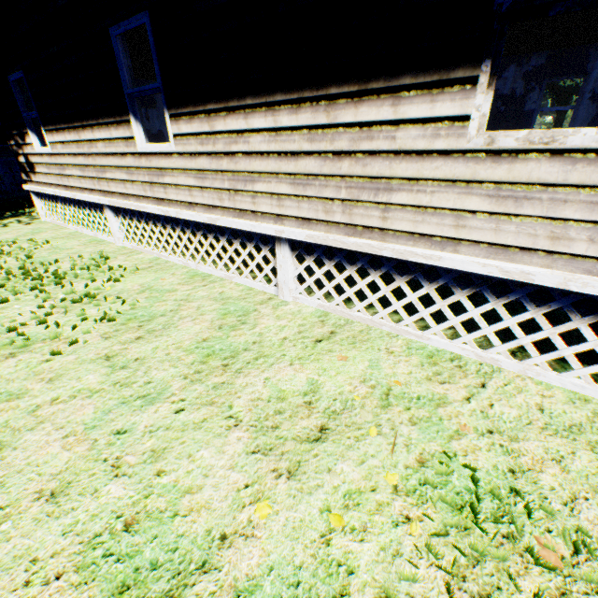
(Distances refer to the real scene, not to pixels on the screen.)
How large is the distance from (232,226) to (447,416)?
11.3 ft

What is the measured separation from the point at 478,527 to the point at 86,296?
17.6ft

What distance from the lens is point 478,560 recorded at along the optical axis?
162 centimetres

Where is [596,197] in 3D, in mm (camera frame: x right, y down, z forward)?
(2078, -708, 2088)

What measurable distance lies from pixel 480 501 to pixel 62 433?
3.11m

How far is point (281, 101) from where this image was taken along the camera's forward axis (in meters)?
3.20

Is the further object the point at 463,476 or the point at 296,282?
the point at 296,282

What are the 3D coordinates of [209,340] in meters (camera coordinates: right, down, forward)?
(-1.05, 0.49, 3.51)

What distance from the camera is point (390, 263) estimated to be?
3.27 metres

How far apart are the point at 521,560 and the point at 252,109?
4.39 m

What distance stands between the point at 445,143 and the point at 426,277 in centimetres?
124

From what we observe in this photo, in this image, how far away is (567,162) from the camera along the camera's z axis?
6.90ft

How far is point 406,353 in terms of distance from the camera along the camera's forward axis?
3.21 meters

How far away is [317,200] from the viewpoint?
11.2 ft

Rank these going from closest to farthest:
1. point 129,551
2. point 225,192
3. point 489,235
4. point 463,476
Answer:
1. point 129,551
2. point 463,476
3. point 489,235
4. point 225,192

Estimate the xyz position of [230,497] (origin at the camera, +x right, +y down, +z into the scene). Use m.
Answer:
(-0.45, 1.29, 1.94)

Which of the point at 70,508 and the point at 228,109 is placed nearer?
the point at 70,508

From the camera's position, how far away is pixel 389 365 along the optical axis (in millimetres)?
3045

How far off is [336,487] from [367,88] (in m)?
3.22

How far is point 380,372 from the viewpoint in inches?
117

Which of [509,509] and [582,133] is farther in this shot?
[582,133]

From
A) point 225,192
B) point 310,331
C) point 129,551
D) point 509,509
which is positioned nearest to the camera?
point 129,551

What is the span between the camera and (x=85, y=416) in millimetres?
2561
